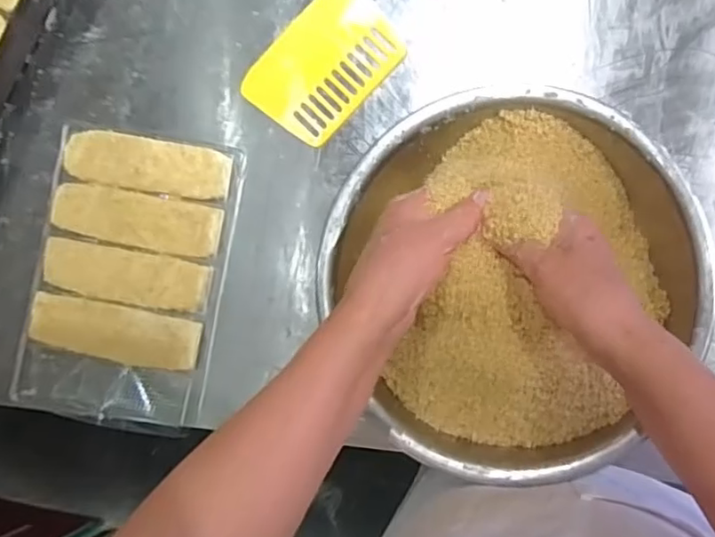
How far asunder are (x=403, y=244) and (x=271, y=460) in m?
0.15

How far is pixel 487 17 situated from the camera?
60.3cm

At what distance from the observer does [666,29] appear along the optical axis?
0.55 meters

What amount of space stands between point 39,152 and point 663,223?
675 millimetres

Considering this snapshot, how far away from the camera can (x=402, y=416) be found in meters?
0.53

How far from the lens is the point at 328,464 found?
39.2cm

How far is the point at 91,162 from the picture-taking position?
72.3 centimetres

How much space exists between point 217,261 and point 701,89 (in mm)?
525

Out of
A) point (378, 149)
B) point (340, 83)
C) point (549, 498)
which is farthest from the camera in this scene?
point (340, 83)

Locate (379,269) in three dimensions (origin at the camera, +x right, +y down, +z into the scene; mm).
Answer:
(17, 1, 394)

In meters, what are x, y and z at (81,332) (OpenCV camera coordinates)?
(-0.285, 0.067, 0.719)

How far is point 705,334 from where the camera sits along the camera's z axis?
44.8 centimetres

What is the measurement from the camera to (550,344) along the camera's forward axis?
450 mm

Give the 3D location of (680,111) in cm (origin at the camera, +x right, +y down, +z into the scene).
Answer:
(31.7, -15.4, 54.2)

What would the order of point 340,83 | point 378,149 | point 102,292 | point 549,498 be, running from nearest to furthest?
1. point 549,498
2. point 378,149
3. point 340,83
4. point 102,292

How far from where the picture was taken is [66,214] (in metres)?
0.73

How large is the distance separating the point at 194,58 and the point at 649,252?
0.52 meters

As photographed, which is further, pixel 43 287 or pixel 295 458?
pixel 43 287

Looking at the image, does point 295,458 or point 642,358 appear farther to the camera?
point 295,458

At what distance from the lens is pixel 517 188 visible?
417 mm

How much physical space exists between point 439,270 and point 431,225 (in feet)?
0.11

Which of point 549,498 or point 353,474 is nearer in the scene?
point 549,498

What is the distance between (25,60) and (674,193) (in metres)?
0.71
